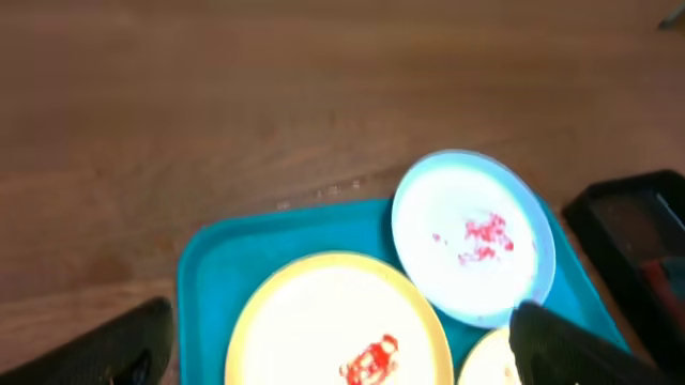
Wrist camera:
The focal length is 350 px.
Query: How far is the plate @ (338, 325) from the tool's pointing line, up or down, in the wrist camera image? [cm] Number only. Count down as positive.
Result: 17.1
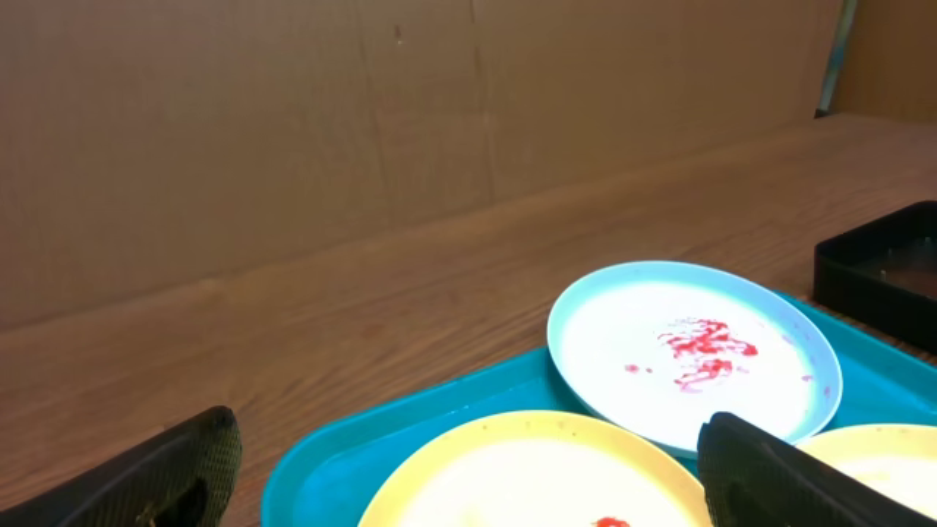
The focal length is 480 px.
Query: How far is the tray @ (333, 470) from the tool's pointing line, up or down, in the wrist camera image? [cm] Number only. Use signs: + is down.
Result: 17.8
